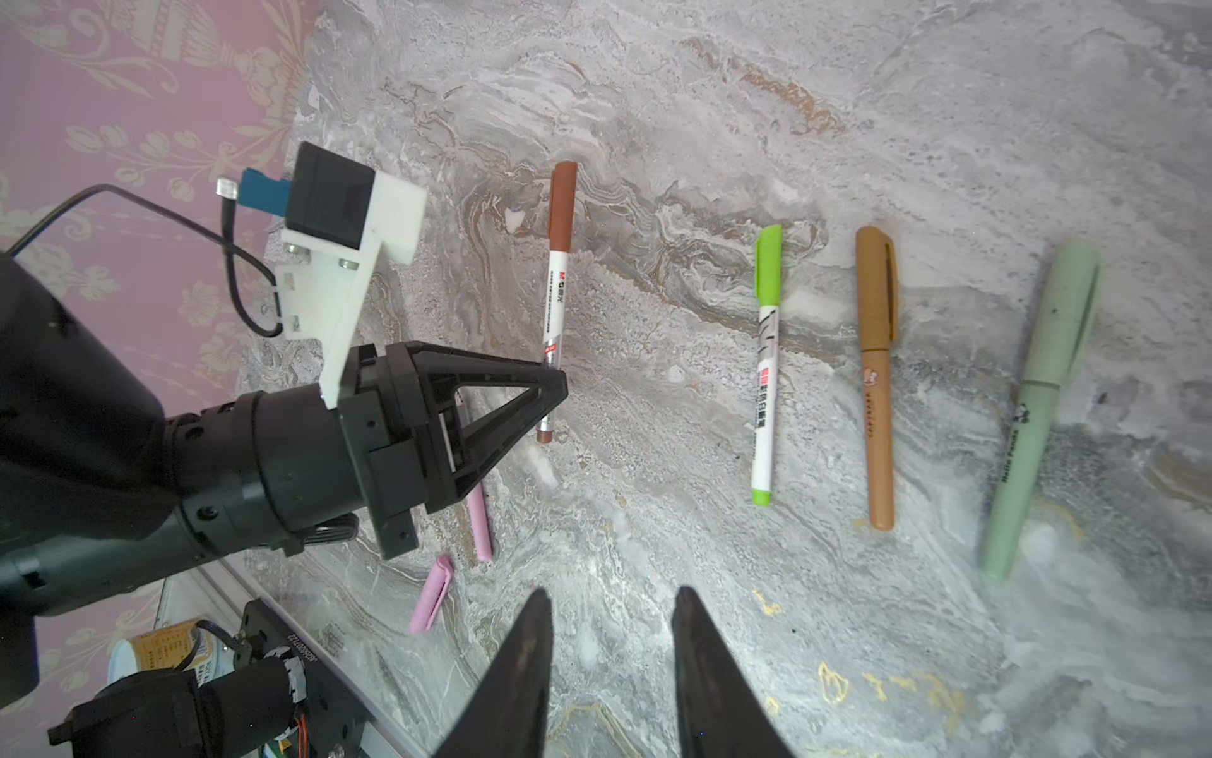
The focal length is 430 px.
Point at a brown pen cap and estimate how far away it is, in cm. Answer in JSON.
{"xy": [565, 169], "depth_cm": 22.0}
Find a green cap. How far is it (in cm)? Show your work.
Pixel: (767, 275)
Endpoints: (767, 305), (769, 226)
Apparent size = sqrt((769 - 767)^2 + (305 - 226)^2) = 79 px
Actual size: about 4.1 cm
Distance = focal length * actual size / apparent size = 430 * 4.1 / 79 = 22.3 cm
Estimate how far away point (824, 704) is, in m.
0.211
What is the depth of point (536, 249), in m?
0.322
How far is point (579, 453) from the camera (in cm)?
28.8
